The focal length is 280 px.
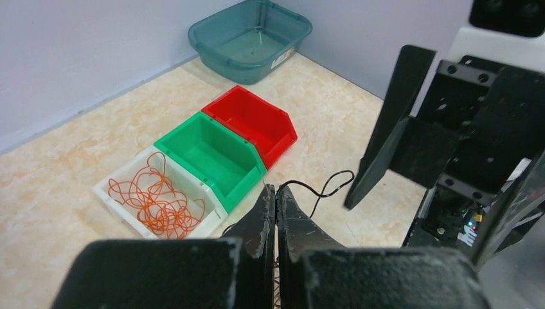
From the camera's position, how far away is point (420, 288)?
32 millimetres

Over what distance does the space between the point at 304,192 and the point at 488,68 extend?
0.429 meters

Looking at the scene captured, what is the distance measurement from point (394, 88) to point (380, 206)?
1.453ft

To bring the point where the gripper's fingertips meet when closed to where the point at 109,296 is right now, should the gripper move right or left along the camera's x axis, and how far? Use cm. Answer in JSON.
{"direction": "left", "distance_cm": 1.9}

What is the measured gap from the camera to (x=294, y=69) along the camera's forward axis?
0.845 m

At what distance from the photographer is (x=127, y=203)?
1.513ft

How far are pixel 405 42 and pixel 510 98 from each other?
674 mm

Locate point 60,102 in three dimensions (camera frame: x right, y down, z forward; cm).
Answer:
(-47.0, -11.2, 59.4)

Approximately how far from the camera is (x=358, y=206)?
580 mm

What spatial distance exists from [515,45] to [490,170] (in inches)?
3.29

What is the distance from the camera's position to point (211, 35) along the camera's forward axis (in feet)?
2.650

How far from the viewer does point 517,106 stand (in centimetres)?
17.3

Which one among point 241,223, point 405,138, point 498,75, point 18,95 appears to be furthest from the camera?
point 18,95

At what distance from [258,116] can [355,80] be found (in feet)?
1.258

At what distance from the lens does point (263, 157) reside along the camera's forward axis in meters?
0.554

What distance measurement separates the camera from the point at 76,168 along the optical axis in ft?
1.748

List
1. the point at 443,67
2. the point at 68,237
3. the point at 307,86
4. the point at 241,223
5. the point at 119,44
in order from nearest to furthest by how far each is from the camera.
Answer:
1. the point at 241,223
2. the point at 443,67
3. the point at 68,237
4. the point at 119,44
5. the point at 307,86

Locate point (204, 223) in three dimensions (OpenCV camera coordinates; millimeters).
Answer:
(-121, 115, 461)

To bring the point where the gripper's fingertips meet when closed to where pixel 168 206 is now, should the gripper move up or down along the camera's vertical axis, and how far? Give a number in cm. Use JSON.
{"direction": "down", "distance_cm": 7.6}

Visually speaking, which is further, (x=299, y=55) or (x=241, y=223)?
(x=299, y=55)

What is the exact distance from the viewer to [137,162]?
47.5 centimetres

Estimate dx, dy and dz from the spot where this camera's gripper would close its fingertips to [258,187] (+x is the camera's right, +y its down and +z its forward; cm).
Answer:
(-3.9, 4.7, 42.2)

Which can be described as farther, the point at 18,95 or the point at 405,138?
the point at 18,95

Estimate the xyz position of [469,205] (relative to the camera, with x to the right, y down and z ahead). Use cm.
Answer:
(40.0, 10.6, 57.2)

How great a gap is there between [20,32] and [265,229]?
62.3cm

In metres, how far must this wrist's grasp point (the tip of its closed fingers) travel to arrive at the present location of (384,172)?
0.109

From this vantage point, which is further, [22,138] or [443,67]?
[22,138]
